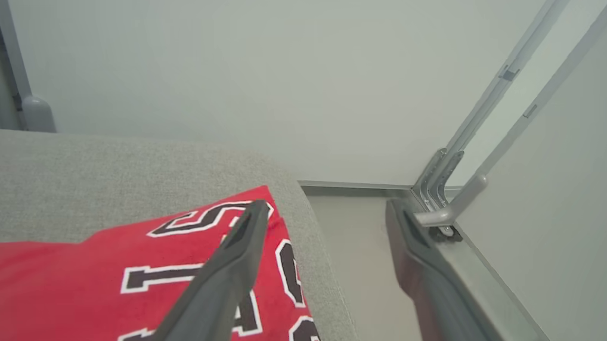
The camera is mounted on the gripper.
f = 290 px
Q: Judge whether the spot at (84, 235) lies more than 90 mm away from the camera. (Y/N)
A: Y
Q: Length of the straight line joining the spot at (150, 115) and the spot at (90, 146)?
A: 290 mm
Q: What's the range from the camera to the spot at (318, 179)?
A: 777 mm
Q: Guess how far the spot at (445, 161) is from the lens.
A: 769 mm
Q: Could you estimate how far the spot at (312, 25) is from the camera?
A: 535 mm
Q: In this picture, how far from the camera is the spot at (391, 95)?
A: 662 mm
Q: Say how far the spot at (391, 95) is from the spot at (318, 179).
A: 278 mm
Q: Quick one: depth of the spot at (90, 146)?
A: 307 mm
